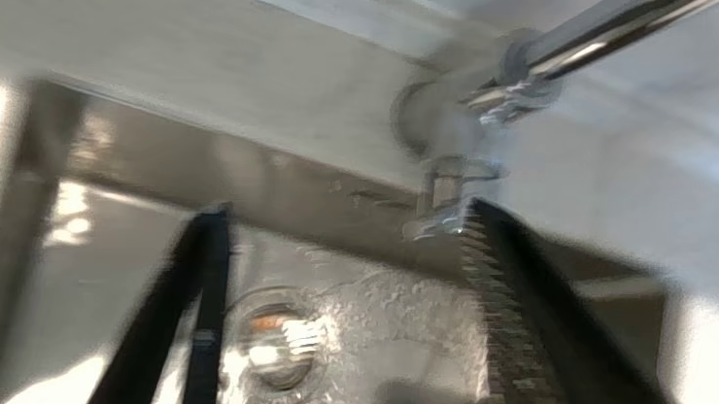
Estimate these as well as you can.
The camera sees the surface at (713, 129) at a depth of 527 mm.
When the surface at (1, 40) and the surface at (452, 11) are compared by camera distance, the farther is the surface at (452, 11).
In this image, the surface at (668, 273) is behind the surface at (159, 14) by roughly 134 mm.
